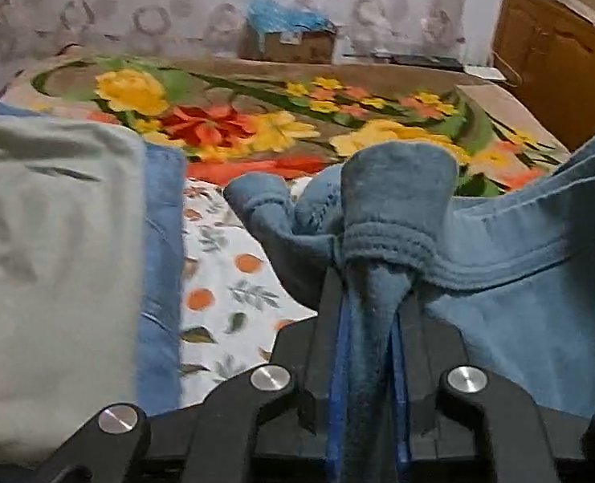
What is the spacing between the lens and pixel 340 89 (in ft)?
4.260

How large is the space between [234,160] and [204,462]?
94.3cm

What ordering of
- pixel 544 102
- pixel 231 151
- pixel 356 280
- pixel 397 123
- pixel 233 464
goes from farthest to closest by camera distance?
pixel 544 102 > pixel 397 123 > pixel 231 151 > pixel 356 280 > pixel 233 464

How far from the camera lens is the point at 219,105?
115.1 centimetres

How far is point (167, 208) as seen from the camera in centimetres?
27.8

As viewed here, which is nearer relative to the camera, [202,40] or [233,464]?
[233,464]

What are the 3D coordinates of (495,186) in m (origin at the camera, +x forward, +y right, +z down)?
(1.015, 0.430, -0.113)

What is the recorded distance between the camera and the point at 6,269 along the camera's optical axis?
0.688 feet

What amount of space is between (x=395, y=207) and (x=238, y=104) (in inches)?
44.28

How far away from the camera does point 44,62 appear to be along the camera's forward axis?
1.152m

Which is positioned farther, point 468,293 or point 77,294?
point 77,294

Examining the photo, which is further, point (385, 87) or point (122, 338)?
point (385, 87)

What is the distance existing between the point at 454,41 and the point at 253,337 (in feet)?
6.861

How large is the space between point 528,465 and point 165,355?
0.618 ft

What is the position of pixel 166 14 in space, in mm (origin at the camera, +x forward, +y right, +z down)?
(1831, -562, -899)

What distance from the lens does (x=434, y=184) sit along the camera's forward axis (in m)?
0.112

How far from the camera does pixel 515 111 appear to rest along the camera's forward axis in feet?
4.416

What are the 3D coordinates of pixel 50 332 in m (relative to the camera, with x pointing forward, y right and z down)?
(0.187, -0.103, 0.041)

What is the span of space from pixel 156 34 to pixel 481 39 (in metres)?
1.474

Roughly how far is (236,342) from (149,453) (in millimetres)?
247

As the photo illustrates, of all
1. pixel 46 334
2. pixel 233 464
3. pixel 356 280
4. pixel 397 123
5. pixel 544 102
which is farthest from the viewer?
pixel 544 102

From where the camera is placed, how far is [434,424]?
7.4cm

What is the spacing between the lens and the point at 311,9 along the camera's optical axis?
1.892 metres
